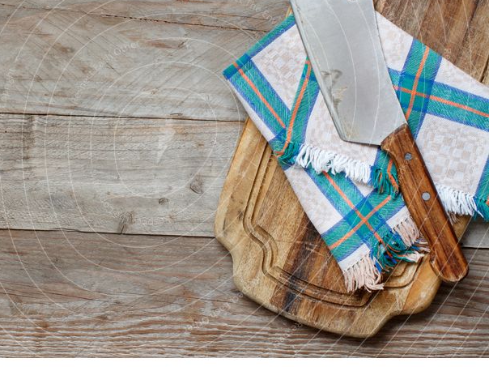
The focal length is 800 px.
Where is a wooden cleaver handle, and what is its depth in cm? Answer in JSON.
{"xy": [425, 205], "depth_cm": 71.3}
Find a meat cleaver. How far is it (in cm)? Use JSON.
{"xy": [369, 99], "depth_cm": 71.5}
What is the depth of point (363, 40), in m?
0.717
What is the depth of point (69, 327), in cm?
77.7
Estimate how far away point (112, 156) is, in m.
0.772
